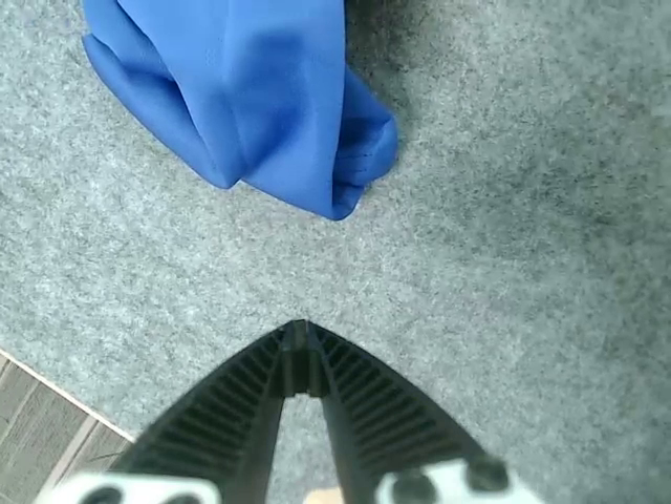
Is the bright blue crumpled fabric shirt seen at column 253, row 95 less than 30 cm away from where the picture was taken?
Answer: yes
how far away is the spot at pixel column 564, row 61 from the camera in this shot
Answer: 21.3 cm
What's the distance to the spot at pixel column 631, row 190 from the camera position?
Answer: 22.2 cm
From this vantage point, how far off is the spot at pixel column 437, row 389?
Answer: 24.7 cm
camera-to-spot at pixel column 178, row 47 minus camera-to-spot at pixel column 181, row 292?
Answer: -8.0 cm
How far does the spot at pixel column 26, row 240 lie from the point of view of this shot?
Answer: 25.1 cm
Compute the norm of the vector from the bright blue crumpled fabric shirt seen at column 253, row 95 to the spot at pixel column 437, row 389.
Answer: 17.1 cm
